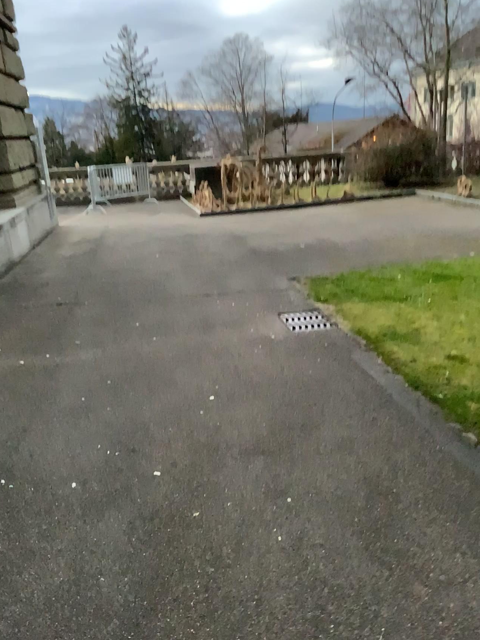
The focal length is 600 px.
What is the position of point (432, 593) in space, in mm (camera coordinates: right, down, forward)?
(638, 906, 1982)

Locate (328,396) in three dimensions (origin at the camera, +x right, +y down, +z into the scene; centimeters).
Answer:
(52, 45, 350)

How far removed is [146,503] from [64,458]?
0.61 m

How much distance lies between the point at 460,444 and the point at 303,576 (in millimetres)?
1197

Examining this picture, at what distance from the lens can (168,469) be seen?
9.21 ft

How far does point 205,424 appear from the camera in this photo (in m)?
3.23

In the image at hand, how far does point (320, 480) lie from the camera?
2.66 m

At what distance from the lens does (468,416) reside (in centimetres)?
310

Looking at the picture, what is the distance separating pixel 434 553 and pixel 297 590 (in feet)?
1.75

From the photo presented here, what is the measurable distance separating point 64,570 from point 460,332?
3152 mm

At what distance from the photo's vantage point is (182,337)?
15.1 ft

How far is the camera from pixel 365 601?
1960mm

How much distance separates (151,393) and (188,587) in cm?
169

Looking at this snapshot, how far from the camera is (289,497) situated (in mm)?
2543

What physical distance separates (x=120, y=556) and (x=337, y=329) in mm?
2807

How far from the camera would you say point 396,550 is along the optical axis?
218 centimetres

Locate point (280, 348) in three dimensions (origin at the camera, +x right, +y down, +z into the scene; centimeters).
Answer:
(29, 21, 429)

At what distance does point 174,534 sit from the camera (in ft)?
7.67
